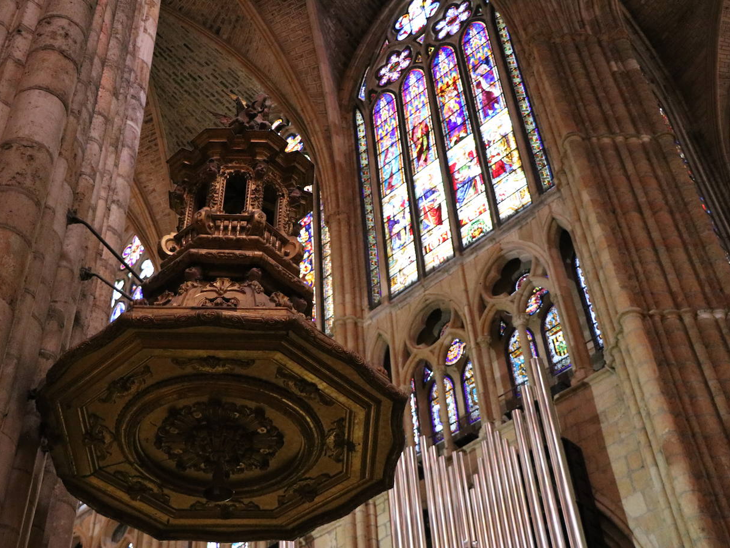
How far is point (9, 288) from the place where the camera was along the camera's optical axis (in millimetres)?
3994

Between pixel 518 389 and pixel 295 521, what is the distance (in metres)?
5.45

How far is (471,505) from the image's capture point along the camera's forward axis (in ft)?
31.6

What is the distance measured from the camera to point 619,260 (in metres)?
9.99

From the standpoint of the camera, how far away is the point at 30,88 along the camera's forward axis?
15.7 feet

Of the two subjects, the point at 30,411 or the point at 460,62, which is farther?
the point at 460,62

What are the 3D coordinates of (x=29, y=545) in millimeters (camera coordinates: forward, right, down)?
(4725, -1752, 1419)

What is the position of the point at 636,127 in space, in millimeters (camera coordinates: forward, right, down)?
(11622, 3447, -1857)

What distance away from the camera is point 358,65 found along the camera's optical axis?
17641 mm

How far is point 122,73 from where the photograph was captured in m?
7.04

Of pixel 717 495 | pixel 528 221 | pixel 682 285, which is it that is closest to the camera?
pixel 717 495

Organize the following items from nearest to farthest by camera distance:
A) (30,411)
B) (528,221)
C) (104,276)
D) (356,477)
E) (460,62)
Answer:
(30,411)
(356,477)
(104,276)
(528,221)
(460,62)

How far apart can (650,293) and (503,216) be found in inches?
130

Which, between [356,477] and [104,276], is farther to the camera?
[104,276]

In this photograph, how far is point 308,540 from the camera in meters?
11.9

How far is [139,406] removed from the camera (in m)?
5.02

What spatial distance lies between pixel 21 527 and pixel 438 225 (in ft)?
32.3

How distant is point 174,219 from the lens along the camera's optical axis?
727 inches

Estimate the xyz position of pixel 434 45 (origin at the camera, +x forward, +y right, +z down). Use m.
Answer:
(16.05, 1.23, -4.03)

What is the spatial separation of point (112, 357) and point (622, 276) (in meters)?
6.55

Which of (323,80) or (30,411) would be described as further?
(323,80)

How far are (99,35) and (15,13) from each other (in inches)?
38.9

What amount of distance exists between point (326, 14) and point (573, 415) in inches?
412
